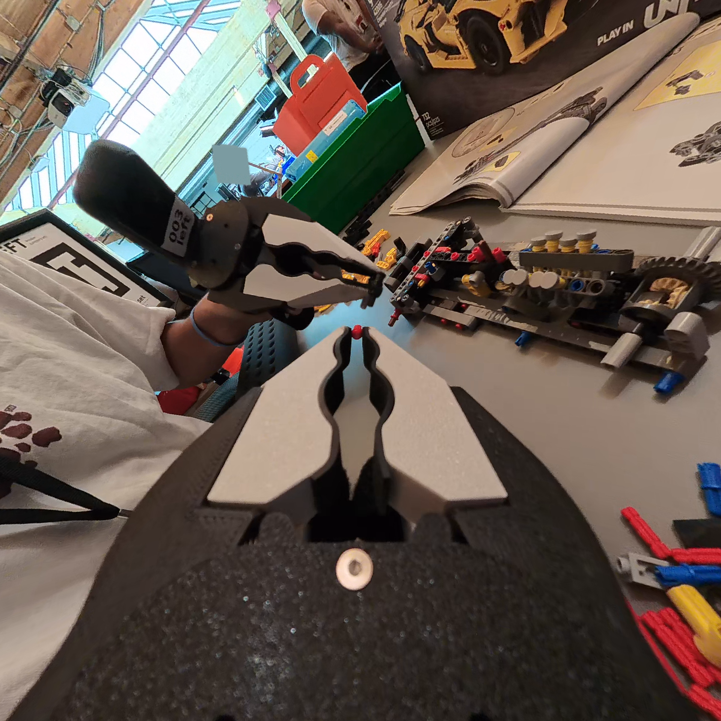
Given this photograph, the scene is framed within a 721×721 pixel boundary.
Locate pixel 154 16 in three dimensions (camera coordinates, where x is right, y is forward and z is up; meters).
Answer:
(-2.989, 4.390, 4.995)

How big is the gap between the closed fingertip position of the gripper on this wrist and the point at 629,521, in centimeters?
12.6

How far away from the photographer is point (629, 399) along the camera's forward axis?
127mm

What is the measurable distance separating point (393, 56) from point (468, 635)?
66.1 cm

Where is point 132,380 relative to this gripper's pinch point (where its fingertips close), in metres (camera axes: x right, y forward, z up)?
(-0.245, 0.175, -0.037)

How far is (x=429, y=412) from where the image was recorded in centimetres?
8.6

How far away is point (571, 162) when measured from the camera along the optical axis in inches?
9.42

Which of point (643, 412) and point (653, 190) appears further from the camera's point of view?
point (653, 190)

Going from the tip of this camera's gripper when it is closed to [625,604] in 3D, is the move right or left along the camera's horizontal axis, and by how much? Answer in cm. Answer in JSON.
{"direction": "right", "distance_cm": 4.4}

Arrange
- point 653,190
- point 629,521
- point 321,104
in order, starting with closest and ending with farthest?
point 629,521 < point 653,190 < point 321,104

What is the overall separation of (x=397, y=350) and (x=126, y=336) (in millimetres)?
376

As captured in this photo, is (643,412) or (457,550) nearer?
(457,550)

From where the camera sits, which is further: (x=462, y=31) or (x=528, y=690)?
(x=462, y=31)

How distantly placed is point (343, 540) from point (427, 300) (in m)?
0.192

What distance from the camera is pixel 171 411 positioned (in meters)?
1.913

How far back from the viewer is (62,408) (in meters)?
0.255

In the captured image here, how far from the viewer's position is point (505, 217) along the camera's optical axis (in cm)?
26.3

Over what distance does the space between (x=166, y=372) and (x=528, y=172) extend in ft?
1.465

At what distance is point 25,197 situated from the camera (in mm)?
4372

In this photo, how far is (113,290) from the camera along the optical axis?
0.726m

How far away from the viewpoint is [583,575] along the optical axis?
52 millimetres

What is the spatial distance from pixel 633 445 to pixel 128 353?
1.471ft

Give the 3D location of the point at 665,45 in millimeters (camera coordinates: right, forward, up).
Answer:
(238, 236, 245)

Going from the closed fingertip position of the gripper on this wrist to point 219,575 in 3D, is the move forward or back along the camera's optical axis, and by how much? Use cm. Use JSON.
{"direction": "back", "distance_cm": 10.3}

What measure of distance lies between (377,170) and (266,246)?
1.389 ft

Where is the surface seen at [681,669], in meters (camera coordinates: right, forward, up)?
(0.088, 0.083, -0.085)

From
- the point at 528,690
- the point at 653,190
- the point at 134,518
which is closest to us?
the point at 528,690
